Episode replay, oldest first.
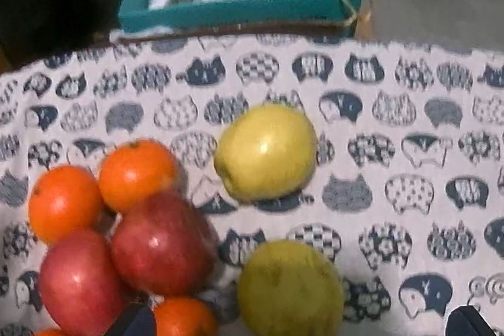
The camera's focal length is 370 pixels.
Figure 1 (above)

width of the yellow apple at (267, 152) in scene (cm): 7.8
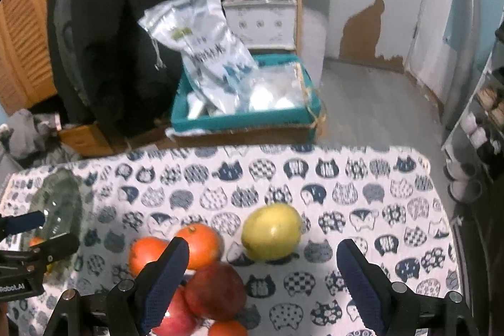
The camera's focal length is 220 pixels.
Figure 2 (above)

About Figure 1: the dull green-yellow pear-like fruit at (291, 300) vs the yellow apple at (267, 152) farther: yellow apple
